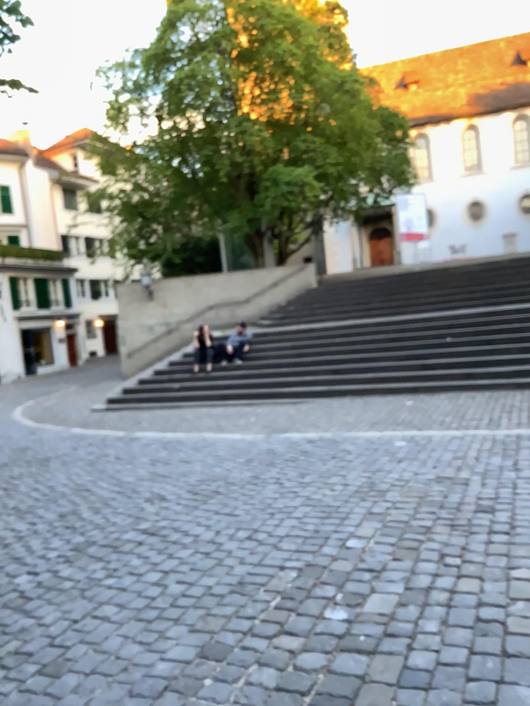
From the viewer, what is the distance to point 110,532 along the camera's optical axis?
4398 mm

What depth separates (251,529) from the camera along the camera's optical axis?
13.6 feet

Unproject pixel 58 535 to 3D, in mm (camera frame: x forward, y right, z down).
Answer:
(4477, -1547, 1428)

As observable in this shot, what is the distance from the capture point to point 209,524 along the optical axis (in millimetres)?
4348

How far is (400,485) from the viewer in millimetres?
4820

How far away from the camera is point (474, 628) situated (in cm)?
257

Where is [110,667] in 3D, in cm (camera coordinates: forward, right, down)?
(258, -66, 140)

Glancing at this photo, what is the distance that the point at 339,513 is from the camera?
430 cm

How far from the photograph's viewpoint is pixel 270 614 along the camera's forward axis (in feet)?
9.47

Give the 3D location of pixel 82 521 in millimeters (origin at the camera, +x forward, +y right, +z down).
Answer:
(4742, -1441, 1403)

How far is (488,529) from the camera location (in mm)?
3686

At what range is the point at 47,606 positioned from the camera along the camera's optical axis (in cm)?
325

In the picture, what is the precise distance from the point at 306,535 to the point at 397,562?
75 centimetres

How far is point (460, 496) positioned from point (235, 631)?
2.28 m
